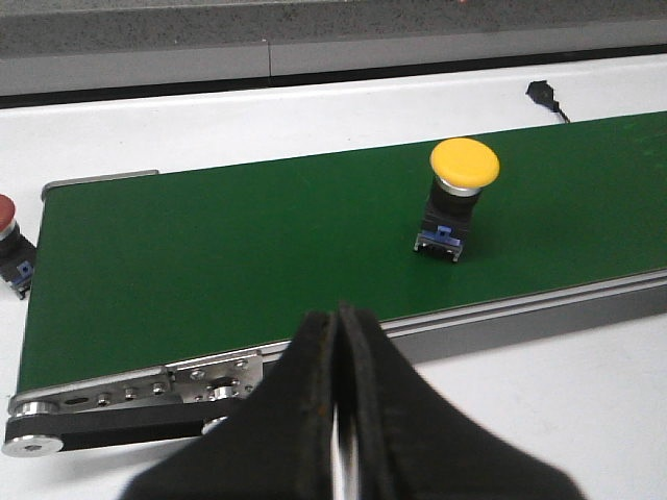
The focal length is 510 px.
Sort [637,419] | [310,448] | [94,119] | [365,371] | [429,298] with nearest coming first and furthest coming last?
1. [310,448]
2. [365,371]
3. [429,298]
4. [637,419]
5. [94,119]

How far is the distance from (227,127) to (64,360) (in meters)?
0.29

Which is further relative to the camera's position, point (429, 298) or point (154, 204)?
point (154, 204)

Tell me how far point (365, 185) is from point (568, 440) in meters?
0.21

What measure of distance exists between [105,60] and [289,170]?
24.9cm

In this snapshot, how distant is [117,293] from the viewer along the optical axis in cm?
30.7

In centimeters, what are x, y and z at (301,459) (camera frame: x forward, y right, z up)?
(6.2, -0.4, -2.8)

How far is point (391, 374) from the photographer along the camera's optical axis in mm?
86

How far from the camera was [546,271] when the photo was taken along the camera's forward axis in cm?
33.0

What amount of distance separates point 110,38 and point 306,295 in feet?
1.08

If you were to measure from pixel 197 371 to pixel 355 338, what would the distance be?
20.9cm

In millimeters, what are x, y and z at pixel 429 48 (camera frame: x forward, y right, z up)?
(561, 104, 195)

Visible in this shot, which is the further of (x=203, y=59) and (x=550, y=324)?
(x=203, y=59)

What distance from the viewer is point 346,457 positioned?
104mm

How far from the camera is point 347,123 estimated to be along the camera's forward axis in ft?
1.71

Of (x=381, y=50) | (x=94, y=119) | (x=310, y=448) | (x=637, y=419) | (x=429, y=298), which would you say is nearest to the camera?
(x=310, y=448)

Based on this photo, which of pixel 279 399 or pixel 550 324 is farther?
pixel 550 324

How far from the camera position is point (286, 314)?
304 millimetres

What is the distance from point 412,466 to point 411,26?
52.4 cm

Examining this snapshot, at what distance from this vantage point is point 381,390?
0.08 m

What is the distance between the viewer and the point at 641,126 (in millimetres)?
429

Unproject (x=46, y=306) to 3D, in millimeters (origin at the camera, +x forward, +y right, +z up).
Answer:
(300, -168, -46)

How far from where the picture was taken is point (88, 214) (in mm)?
344
